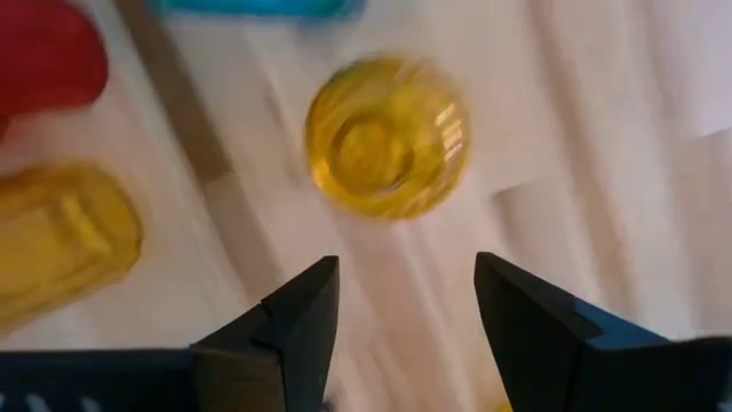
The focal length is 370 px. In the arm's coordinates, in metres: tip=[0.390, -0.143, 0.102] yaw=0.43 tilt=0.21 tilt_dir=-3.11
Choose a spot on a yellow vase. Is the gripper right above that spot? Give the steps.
Yellow vase: pixel (70, 222)
Going straight down, the gripper lands at: (429, 188)
Error right in the image: about -0.150 m
Error up in the image: about -0.003 m
Image right, in the arm's axes = (cos(yaw), sin(yaw)) = (cos(0.43), sin(0.43)) = (0.909, 0.417)
Image up, in the arm's axes = (-sin(yaw), cos(yaw)) = (-0.417, 0.909)
Move = error right * image right + error up * image up = -0.150 * (0.909, 0.417) + (-0.003) * (-0.417, 0.909) = (-0.135, -0.065) m
Goal = tip + move = (0.390, -0.143) + (-0.135, -0.065) = (0.255, -0.208) m
Distance to move = sqrt((-0.135)^2 + (-0.065)^2) = 0.150 m
Lined up (within 0.02 m)? 0.150 >= 0.02, so no
